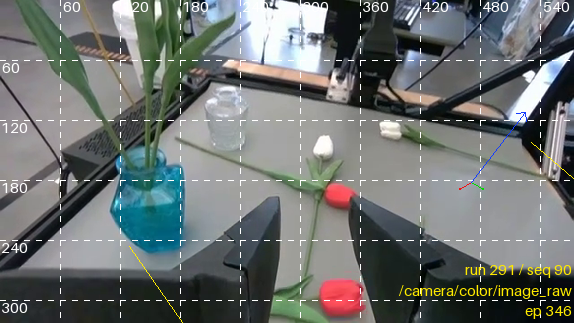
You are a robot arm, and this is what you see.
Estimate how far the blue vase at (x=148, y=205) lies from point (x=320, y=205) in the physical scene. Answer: I get 23.5 cm.
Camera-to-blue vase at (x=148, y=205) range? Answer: 28.8 cm or so.
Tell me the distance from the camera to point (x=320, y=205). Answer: 43.1 cm or so.
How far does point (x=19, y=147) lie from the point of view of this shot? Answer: It's about 173.5 cm away.
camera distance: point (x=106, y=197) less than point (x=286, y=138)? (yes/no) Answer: yes
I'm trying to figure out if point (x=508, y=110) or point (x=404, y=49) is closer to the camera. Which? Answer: point (x=508, y=110)
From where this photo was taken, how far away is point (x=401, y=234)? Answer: Its depth is about 7.3 cm.
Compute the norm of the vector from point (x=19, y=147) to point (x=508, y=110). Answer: About 239.8 cm.
